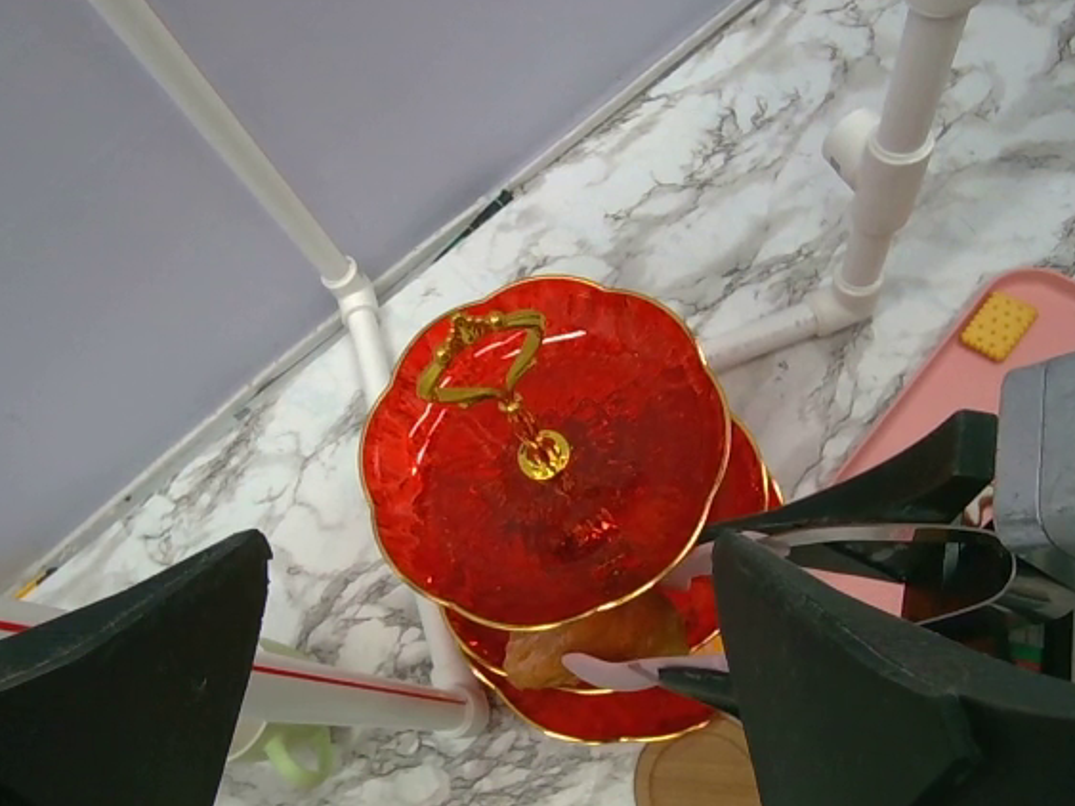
1. To move the view from the thin yellow cookie over to the pale green mug handle, should the frame pan right or left? Return JSON.
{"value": "left"}
2. Held up as a printed transparency and seen from its reverse side, which side of the pale green mug handle would the thin yellow cookie be on, left or right? Return JSON.
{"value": "left"}
